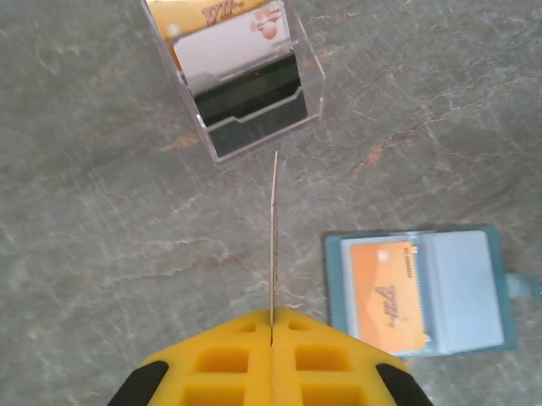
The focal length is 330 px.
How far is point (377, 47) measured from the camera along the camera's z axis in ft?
1.035

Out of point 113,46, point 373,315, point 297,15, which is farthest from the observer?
point 297,15

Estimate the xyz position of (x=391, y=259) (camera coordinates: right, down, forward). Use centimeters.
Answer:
(10.3, 4.6, 27.4)

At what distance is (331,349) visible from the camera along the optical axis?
0.070 meters

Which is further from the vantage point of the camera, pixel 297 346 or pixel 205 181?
pixel 205 181

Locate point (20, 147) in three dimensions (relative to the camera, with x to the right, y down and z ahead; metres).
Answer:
(-0.198, -0.045, 0.266)

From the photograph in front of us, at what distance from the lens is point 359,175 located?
29.3cm

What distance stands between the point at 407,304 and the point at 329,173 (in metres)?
0.126

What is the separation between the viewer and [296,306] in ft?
0.886

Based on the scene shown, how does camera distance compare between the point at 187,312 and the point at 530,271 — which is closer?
the point at 187,312

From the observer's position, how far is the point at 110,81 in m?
0.282

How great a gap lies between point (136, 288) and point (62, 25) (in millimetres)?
234

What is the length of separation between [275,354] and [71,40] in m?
0.325

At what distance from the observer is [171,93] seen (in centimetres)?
28.6

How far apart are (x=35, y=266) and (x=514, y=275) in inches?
15.79

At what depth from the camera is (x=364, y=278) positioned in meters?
0.269

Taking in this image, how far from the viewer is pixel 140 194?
0.270 metres
